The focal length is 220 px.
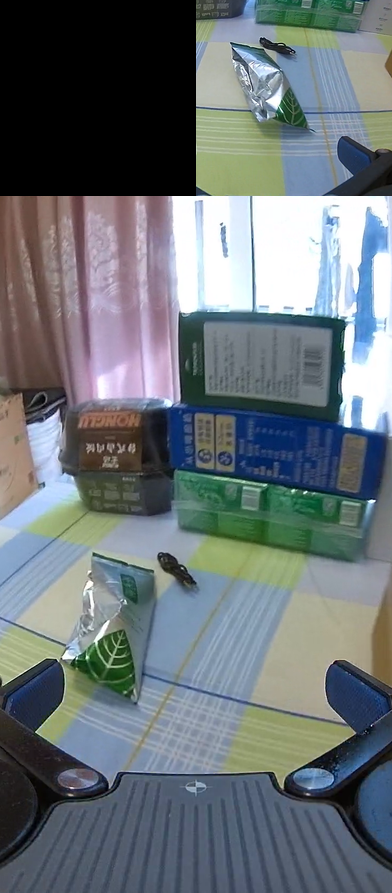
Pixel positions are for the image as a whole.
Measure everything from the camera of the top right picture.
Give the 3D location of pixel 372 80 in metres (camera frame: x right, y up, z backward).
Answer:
(0.163, 0.034, -0.433)

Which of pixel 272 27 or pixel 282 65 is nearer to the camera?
pixel 282 65

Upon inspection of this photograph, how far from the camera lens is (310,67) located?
423 millimetres

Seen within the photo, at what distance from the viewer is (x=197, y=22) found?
1.512 ft

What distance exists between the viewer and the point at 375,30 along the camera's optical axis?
56.8cm

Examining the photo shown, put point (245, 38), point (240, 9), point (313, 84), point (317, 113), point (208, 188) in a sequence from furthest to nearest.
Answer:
point (240, 9), point (245, 38), point (313, 84), point (317, 113), point (208, 188)

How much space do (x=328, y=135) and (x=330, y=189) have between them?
8.7 cm

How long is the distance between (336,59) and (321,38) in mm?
75

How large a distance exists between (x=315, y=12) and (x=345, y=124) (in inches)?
10.90

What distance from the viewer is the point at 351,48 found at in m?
0.498

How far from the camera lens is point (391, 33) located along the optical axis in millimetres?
584

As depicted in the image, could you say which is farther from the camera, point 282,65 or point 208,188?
point 282,65

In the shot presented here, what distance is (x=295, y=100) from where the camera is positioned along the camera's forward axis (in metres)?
0.323

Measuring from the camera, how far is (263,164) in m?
0.277

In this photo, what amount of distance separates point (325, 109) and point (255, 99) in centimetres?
12.1

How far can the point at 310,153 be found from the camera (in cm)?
30.1

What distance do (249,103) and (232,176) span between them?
0.357 ft

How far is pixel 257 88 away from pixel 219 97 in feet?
0.226

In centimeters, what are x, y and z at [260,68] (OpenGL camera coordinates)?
(-5.2, 4.5, -33.3)

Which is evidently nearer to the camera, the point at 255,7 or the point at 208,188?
the point at 208,188

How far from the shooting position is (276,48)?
0.429m

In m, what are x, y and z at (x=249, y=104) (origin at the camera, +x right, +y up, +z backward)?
(-0.064, -0.010, -0.313)

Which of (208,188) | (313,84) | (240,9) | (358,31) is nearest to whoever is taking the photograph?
(208,188)
